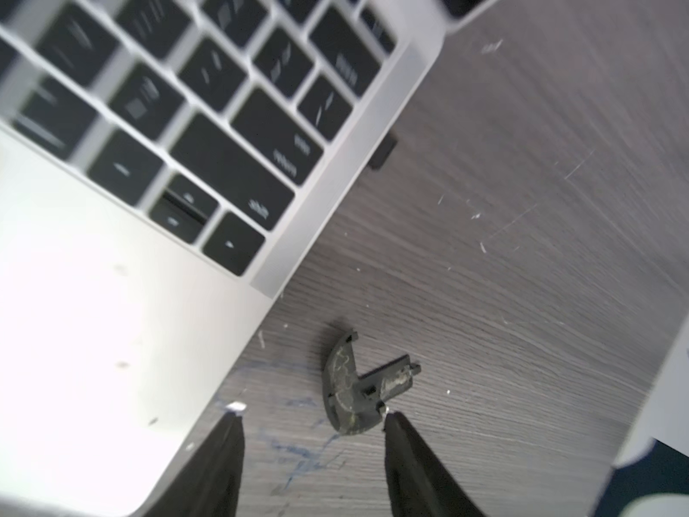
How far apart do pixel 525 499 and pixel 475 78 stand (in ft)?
0.983

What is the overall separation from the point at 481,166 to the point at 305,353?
0.125m

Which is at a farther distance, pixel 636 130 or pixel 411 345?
pixel 636 130

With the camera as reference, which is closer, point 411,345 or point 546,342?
point 411,345

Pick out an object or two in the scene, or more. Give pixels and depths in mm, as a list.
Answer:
- laptop (55, 313): 83 mm

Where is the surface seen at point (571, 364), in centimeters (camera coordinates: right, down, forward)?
(17.3, 7.7, 23.9)

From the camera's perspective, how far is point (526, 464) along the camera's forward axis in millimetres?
241

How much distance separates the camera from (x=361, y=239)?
0.132 metres

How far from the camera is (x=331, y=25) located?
0.341 feet

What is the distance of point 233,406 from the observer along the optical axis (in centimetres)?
11.9

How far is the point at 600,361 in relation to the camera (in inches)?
10.21

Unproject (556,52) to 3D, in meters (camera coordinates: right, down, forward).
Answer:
(0.111, -0.101, 0.164)

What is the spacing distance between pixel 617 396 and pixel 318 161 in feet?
1.146

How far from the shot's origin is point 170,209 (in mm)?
92

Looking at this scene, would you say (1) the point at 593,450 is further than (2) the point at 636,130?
Yes

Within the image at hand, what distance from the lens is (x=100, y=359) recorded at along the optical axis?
9.1cm

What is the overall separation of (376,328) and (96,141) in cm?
12.9

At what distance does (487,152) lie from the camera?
15.6cm
